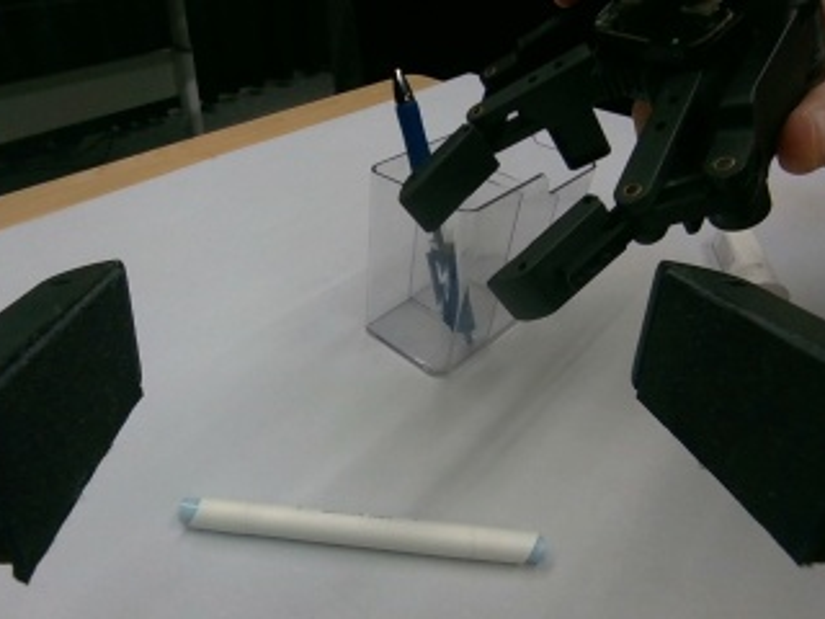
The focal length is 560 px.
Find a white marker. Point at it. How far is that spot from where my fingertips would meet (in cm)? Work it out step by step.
Where the fingertips would meet: pixel (395, 319), depth ≈ 11.2 cm
White marker: pixel (215, 514), depth ≈ 22.9 cm
Forward = object depth - fingertip depth = 22.9 - 11.2 = 11.7 cm
Right of the fingertips ≈ -6.3 cm
Down from the fingertips ≈ 8.2 cm
Straight-line distance = sqrt(forward^2 + right^2 + down^2) = sqrt(11.7^2 + (-6.3)^2 + 8.2^2) = 15.6 cm
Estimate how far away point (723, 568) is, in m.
0.223
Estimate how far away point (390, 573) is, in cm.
22.1
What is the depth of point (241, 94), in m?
2.532
